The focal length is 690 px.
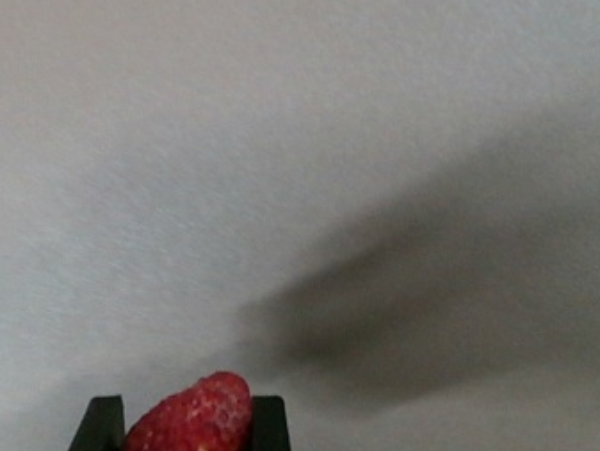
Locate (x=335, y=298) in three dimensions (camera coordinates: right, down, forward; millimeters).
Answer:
(9, 18, 177)

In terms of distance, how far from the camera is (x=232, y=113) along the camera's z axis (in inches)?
6.80

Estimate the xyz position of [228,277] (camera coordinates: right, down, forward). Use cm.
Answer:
(-1.9, 1.4, 18.3)

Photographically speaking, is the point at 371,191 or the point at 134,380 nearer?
the point at 371,191

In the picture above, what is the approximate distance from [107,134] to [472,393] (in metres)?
0.114

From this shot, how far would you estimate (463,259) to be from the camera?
0.547 feet

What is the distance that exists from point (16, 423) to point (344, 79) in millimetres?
148

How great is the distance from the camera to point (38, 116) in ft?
0.613

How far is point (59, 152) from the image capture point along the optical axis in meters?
0.188

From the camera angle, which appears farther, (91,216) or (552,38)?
(91,216)

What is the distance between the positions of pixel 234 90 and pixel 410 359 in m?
0.080

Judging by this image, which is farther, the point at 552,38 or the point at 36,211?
the point at 36,211

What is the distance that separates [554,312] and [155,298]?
101 millimetres

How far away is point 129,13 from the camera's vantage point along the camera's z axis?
0.174 metres

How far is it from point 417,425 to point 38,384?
11.3 centimetres

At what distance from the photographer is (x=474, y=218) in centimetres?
16.4

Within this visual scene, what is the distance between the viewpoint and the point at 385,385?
0.587ft

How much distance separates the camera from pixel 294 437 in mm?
189

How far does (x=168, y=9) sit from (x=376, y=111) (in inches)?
2.34

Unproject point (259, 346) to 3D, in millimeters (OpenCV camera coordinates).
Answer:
(-11, 32, 186)

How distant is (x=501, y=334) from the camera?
168 millimetres
